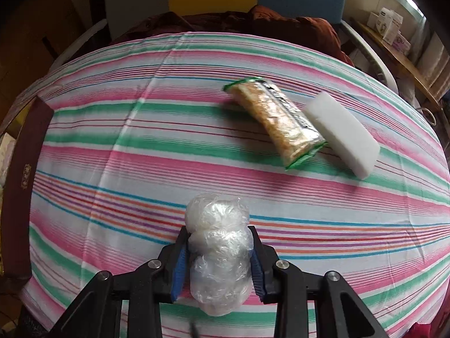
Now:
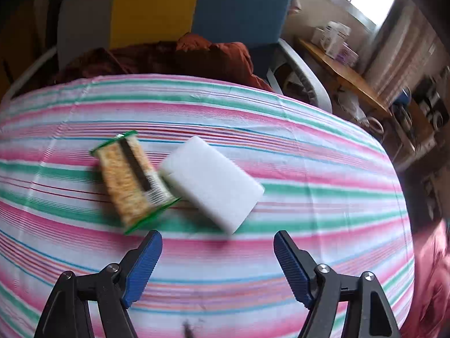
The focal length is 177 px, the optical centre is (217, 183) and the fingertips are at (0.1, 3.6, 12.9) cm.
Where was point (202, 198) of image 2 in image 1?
[345, 143]
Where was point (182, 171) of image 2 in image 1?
[325, 117]
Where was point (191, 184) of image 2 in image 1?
[335, 130]
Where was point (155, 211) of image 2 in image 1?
[310, 149]
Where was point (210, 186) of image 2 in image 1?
[348, 134]
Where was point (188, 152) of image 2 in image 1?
[325, 103]
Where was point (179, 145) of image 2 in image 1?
[308, 97]
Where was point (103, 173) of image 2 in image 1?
[249, 106]
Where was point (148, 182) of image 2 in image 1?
[302, 121]
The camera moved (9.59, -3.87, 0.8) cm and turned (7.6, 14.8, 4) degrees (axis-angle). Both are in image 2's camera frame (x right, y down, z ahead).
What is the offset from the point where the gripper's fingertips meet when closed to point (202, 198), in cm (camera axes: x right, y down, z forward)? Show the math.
Same point in image 1: (345, 143)
Lens distortion: too large to triangulate
Depth by eye: about 15.7 cm
Right of the camera = (x - centre x) * depth / focal length = (202 - 217) * 15.7 / 177 = -1.3 cm
Down from the camera = (y - centre y) * depth / focal length = (198 - 183) * 15.7 / 177 = 1.3 cm
Offset = (right, down, depth) - fingertips = (-1.3, 1.3, 15.7) - (0.1, 3.6, 12.9) = (-1.4, -2.3, 2.8) cm
Would the fingertips close on that exact spot? no
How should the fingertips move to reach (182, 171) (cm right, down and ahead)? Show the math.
Same point in image 1: (325, 117)
Lens distortion: too large to triangulate
Depth by eye: about 16.5 cm
Right of the camera = (x - centre x) * depth / focal length = (182 - 217) * 16.5 / 177 = -3.3 cm
Down from the camera = (y - centre y) * depth / focal length = (171 - 183) * 16.5 / 177 = -1.1 cm
Offset = (right, down, depth) - fingertips = (-3.3, -1.1, 16.5) - (0.1, 3.6, 12.9) = (-3.4, -4.7, 3.6) cm
Would the fingertips close on that exact spot? no
